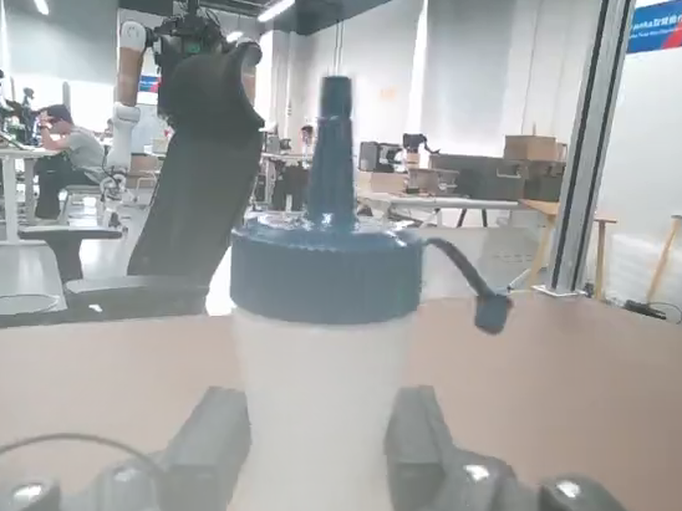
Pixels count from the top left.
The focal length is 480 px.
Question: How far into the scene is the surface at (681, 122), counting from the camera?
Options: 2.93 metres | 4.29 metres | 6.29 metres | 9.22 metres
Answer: 2.93 metres

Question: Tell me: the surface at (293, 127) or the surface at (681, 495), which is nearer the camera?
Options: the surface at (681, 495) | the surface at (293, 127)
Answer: the surface at (681, 495)

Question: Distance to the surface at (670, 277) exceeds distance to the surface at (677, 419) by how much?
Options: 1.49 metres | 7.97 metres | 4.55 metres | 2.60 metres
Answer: 2.60 metres

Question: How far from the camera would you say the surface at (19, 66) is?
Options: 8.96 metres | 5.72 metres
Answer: 5.72 metres

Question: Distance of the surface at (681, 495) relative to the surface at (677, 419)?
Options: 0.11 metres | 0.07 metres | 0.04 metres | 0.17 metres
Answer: 0.11 metres

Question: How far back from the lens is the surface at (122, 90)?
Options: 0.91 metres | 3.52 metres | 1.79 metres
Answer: 1.79 metres

